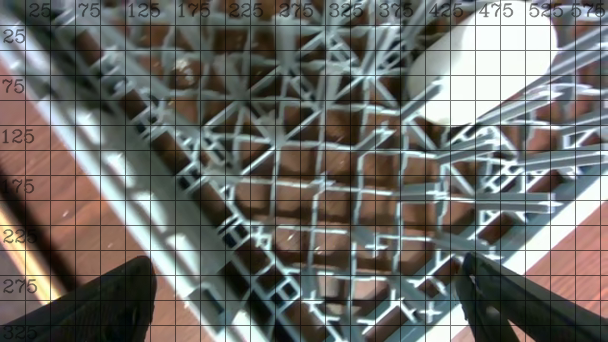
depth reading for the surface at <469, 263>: 0.090 m
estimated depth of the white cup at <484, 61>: 0.192 m
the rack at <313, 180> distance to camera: 0.283 m
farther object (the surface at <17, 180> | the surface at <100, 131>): The surface at <17, 180>
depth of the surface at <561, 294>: 0.284 m
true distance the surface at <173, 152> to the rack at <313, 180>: 0.136 m
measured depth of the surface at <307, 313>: 0.276 m
